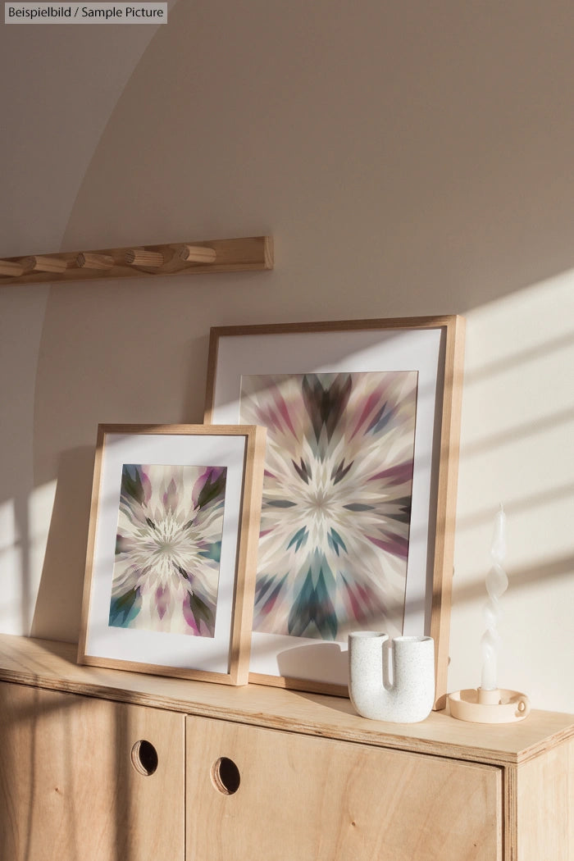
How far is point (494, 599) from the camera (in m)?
1.51
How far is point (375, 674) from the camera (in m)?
1.47
